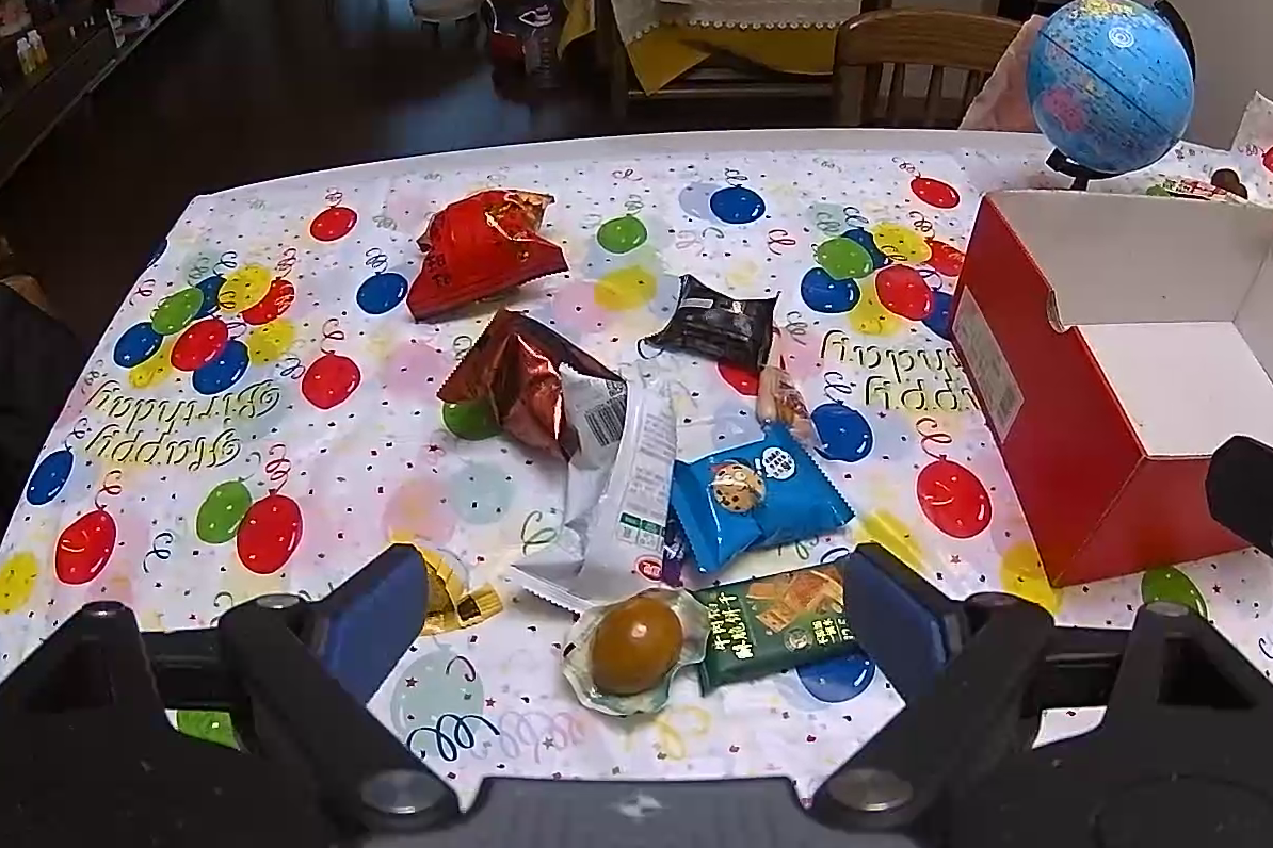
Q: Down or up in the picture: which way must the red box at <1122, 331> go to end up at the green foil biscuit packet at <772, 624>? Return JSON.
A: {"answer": "down"}
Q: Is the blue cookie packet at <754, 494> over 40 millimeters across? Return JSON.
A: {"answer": true}
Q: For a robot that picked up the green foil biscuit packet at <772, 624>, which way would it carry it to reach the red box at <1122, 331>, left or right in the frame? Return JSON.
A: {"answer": "right"}
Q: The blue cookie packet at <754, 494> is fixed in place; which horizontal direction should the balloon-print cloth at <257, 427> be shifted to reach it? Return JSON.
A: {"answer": "right"}
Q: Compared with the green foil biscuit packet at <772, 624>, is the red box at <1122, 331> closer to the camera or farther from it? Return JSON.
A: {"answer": "farther"}
